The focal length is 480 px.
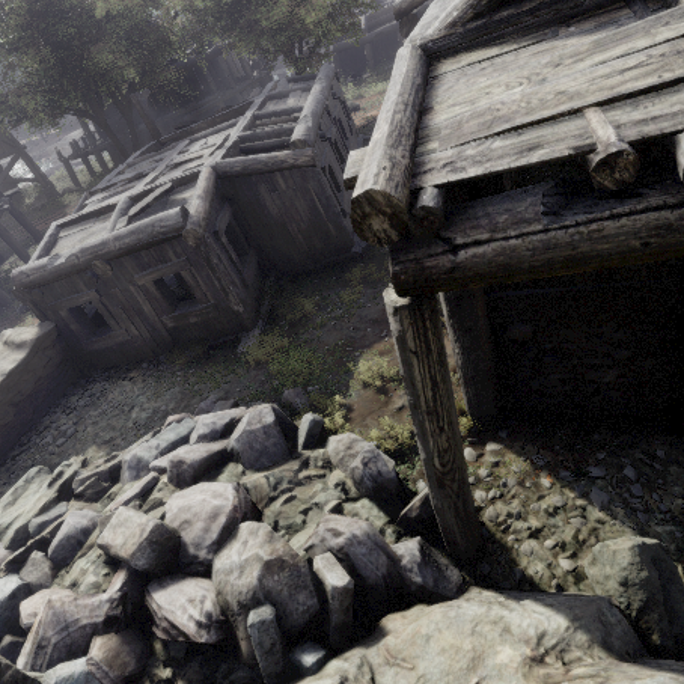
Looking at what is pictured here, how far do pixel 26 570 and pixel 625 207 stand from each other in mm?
7671

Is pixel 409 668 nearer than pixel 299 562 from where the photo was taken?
Yes

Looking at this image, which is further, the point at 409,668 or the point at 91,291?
the point at 91,291

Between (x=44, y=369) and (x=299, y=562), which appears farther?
(x=44, y=369)

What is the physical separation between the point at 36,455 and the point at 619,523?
1032cm

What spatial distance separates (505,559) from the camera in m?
5.55

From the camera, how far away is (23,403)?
34.9 feet

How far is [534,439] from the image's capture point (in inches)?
260

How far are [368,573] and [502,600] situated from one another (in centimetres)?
133

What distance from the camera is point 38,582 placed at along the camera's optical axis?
6213 mm

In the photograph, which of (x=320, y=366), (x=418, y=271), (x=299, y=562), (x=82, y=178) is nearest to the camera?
(x=418, y=271)

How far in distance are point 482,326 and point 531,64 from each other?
309 centimetres

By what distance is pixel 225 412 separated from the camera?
8.25 meters

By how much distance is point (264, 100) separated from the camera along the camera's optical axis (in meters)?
15.7

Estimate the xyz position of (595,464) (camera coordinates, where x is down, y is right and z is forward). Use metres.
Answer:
(1.49, 3.12, 6.07)

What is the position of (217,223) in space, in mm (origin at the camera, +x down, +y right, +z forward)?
(-2613, -2722, 10398)

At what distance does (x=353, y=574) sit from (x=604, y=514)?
2.93 meters

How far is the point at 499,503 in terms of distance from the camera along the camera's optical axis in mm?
6049

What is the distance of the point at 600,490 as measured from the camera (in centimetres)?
579

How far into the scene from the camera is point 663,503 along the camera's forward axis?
217 inches

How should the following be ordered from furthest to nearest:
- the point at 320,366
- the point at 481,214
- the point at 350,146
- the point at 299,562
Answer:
the point at 350,146
the point at 320,366
the point at 299,562
the point at 481,214

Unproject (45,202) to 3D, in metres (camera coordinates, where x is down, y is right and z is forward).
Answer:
(-8.81, -18.58, 29.56)

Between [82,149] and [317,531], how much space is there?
117 ft
